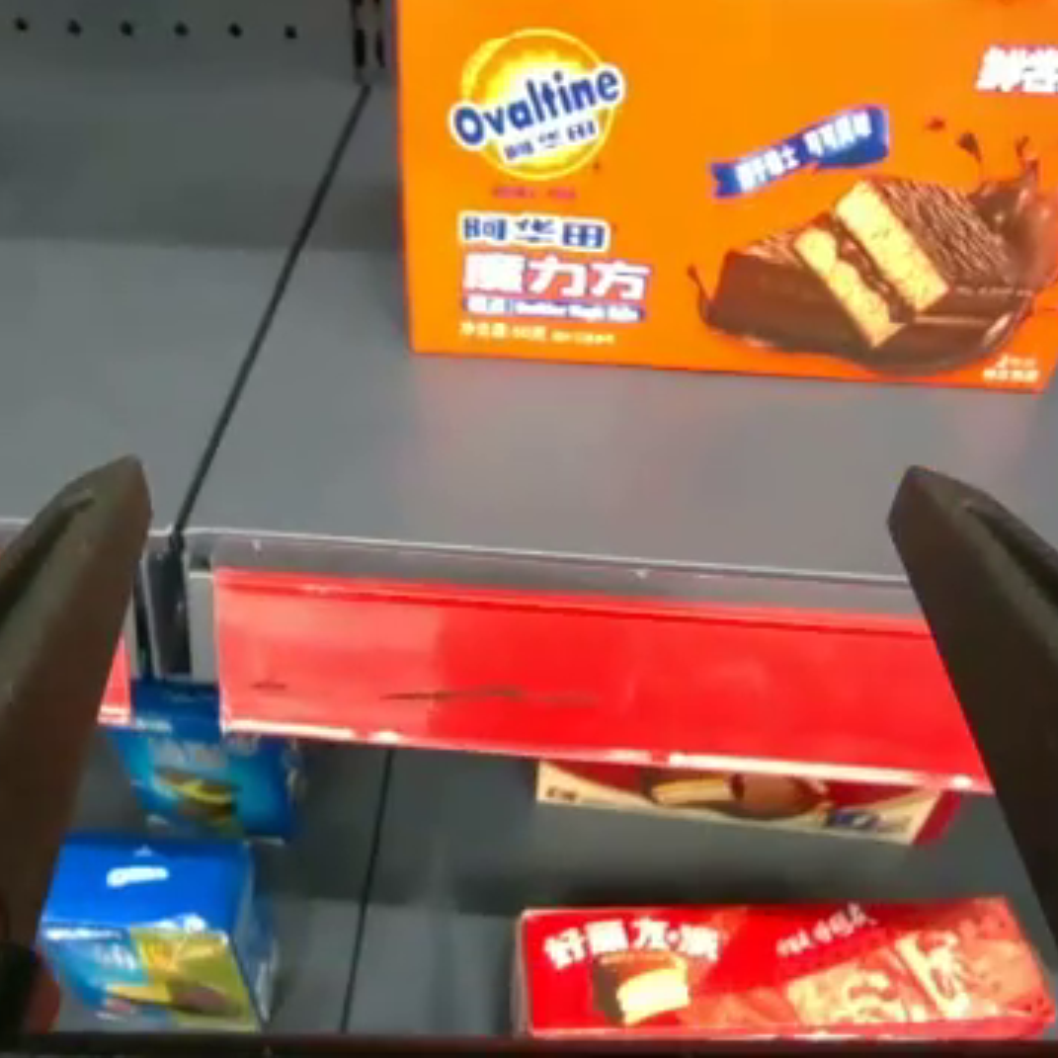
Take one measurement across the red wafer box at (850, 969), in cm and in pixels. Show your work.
Physical size: about 25.4 cm
Opposite edges: (517, 969), (1041, 969)
Size in pixels = 1041 - 517 = 524 px
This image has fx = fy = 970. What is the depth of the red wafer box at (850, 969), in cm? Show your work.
Depth = focal length * physical size / size in pixels = 970 * 25.4 / 524 = 47.0 cm
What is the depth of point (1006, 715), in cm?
9.9
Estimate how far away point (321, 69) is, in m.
0.455
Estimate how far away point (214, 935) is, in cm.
47.0
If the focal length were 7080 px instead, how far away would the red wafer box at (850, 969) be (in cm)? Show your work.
Depth = focal length * physical size / size in pixels = 7080 * 25.4 / 524 = 343.2 cm
